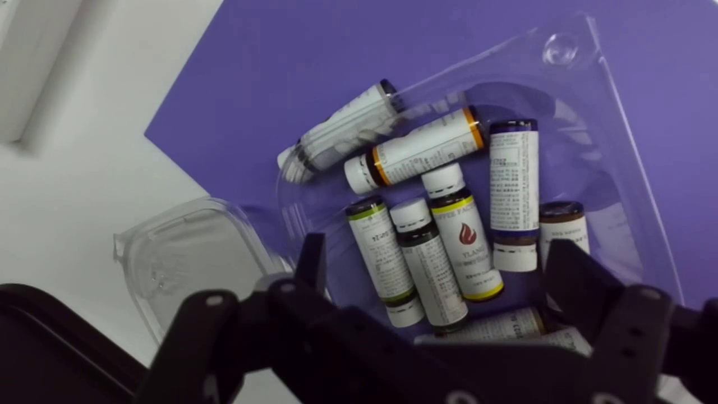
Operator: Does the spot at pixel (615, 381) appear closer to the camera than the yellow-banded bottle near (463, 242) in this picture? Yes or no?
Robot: yes
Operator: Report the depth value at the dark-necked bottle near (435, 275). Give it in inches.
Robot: It's 9.1 inches away.
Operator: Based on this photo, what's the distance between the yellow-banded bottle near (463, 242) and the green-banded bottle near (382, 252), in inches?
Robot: The distance is about 1.8 inches.
